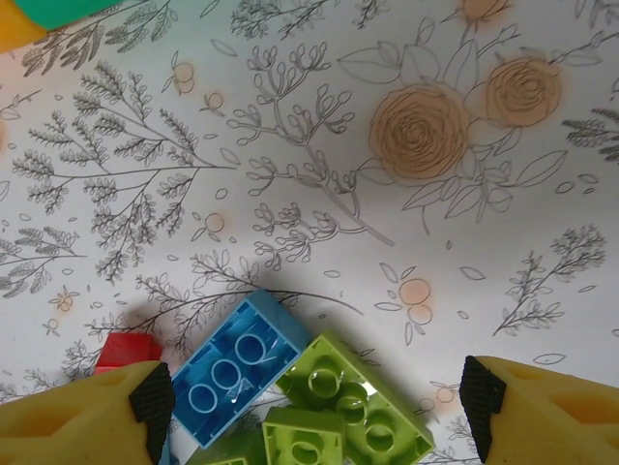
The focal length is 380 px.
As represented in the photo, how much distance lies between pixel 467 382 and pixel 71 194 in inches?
7.68

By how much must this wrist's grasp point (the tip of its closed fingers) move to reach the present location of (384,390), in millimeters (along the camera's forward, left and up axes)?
(62, -29, -30)

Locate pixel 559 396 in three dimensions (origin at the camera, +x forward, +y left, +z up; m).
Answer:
(0.069, -0.046, -0.030)

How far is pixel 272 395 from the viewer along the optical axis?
0.176 metres

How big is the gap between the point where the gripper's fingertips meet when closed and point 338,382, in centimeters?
6.5

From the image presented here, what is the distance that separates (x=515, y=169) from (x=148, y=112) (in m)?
0.162

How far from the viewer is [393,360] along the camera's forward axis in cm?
16.3

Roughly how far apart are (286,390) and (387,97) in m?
0.130

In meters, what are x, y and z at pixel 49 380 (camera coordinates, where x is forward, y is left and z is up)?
(0.201, 0.142, -0.080)

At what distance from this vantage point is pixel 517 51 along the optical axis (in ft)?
0.469

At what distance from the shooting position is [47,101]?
0.186 meters

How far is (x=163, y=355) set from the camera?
0.186m

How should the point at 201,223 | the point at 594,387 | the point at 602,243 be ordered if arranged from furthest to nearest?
the point at 201,223 → the point at 602,243 → the point at 594,387

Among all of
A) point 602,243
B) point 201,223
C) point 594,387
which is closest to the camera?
point 594,387

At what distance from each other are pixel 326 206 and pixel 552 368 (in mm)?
113

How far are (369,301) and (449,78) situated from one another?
0.096 metres

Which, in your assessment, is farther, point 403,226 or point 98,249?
point 98,249

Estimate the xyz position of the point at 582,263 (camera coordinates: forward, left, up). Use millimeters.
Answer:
(145, -105, -12)

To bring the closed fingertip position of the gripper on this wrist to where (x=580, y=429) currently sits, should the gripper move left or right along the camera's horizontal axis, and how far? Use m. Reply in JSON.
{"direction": "right", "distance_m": 0.041}

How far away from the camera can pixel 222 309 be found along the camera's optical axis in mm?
177

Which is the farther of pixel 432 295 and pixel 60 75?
pixel 60 75

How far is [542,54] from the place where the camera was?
0.141 m

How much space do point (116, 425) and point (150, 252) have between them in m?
0.124

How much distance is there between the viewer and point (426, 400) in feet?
0.530

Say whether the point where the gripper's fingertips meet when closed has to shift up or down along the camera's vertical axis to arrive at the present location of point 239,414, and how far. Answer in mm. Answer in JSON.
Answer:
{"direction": "down", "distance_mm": 40}

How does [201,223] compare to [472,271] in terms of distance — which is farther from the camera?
[201,223]

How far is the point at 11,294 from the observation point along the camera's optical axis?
0.202 meters
